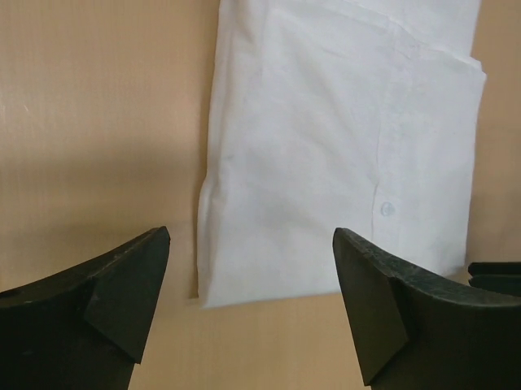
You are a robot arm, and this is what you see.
what's the side-to-side gap from the fingers to the shirt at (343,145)
Answer in a sentence.
Answer: The left-right offset of the shirt with respect to the end effector is 7 centimeters right.
Report the depth value at the shirt. Answer in a sentence.
Answer: The camera is separated from the shirt by 24 centimeters.
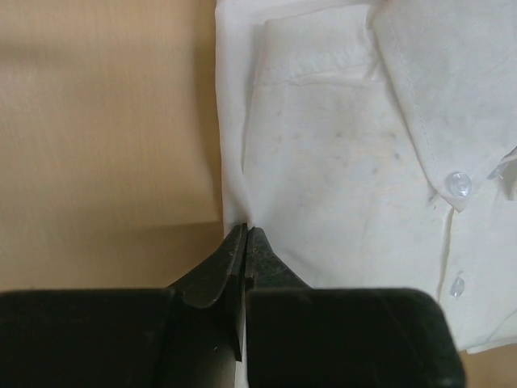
what's the side-to-side gap from the fingers to the white shirt at (338,177)
Answer in a sentence.
Answer: The left-right offset of the white shirt at (338,177) with respect to the end effector is 4 centimeters right.
Report the depth value at the white shirt at (338,177). Answer in a sentence.
Answer: The camera is separated from the white shirt at (338,177) by 15 centimeters.
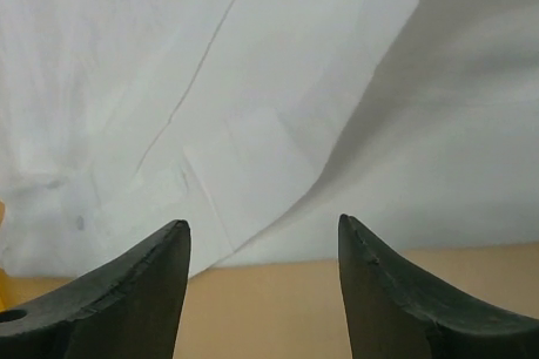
Report the depth value at the white shirt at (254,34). Answer in a sentence.
Answer: The camera is separated from the white shirt by 25 centimeters.
